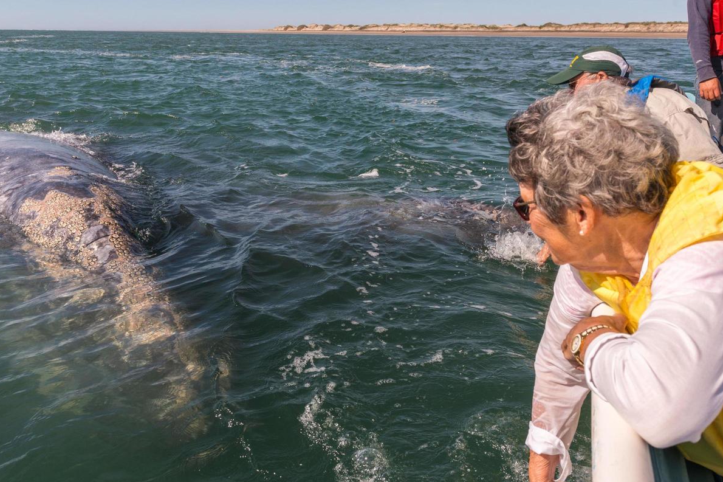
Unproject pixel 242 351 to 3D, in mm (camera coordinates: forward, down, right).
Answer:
(4853, 938, -1015)

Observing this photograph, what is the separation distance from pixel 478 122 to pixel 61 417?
1307 cm

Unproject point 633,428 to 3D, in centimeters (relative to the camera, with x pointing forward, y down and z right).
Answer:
(180, 57, 83)

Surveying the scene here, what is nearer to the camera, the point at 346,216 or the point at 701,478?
the point at 701,478

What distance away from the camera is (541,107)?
2043 mm

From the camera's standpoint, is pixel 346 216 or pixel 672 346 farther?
pixel 346 216

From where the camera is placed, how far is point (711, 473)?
2.12m

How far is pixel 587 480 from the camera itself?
3418 millimetres

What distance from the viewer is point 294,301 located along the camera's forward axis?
228 inches

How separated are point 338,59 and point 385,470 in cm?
3550

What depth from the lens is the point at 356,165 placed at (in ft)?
36.6

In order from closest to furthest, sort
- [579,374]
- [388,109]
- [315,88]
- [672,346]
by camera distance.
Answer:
1. [672,346]
2. [579,374]
3. [388,109]
4. [315,88]

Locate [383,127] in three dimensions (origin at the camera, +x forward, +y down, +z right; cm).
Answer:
(1448, -285, 55)

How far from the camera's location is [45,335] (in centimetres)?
492

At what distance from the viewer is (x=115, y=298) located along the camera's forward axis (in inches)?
216

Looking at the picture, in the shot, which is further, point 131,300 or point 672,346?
point 131,300

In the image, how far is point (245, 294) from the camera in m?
5.90

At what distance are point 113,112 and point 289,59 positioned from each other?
74.7 feet

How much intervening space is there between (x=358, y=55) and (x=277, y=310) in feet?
126

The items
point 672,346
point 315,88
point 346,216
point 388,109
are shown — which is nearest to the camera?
point 672,346

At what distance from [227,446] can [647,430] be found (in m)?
2.78

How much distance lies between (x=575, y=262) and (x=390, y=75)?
25.3 metres

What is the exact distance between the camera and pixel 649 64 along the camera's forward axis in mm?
29063
